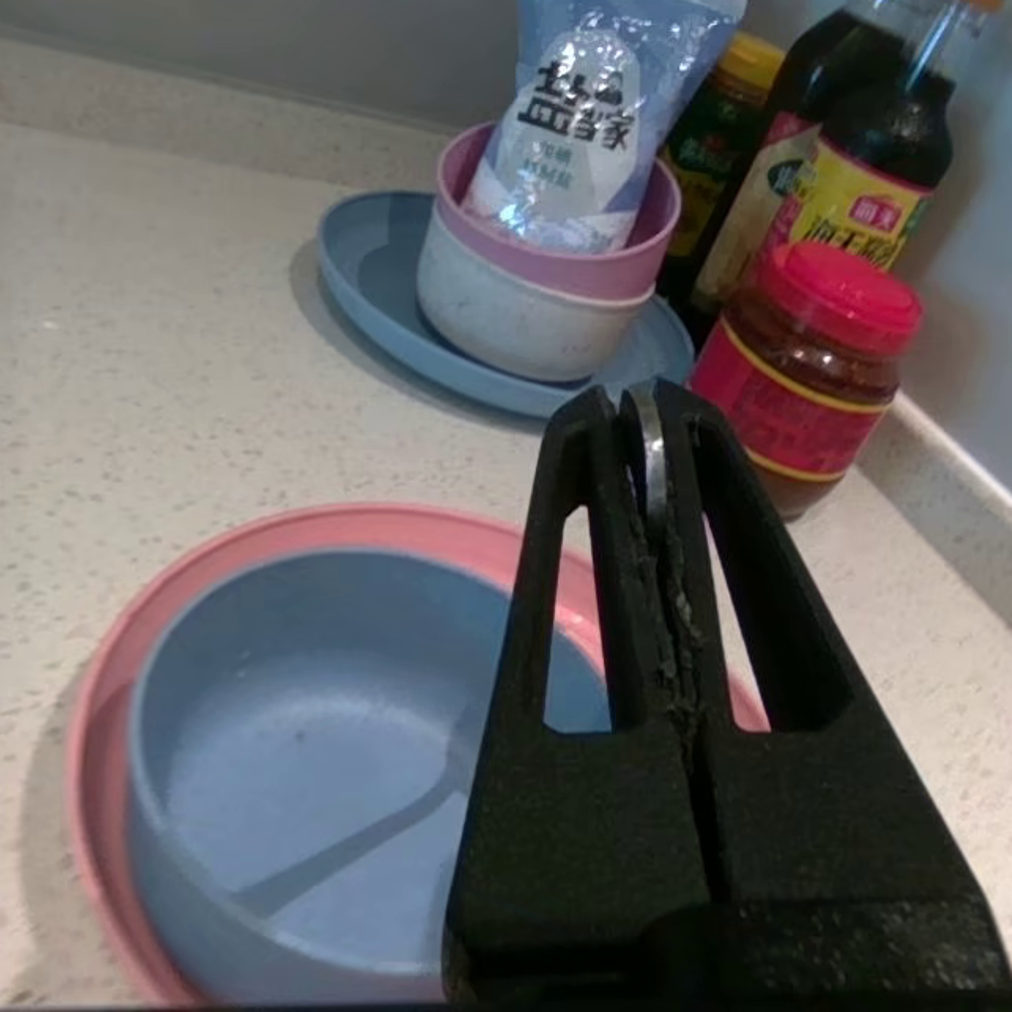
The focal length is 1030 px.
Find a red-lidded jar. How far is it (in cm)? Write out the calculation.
Pixel: (811, 366)
Edge pixels: (719, 317), (878, 422)
Size in the image = √((878 - 719)² + (422 - 317)²) = 191 px
Physical size ≈ 8.5 cm
Distance from the camera = focal length · physical size / size in the image = 1030 · 8.5 / 191 = 45.8 cm
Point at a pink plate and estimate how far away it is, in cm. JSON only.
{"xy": [101, 699], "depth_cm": 25.9}
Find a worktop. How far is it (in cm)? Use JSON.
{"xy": [188, 352], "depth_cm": 43.1}
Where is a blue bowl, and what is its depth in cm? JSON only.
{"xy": [298, 760], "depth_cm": 27.8}
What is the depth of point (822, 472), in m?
0.467
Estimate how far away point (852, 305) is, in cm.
43.5
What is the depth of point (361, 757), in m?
0.286
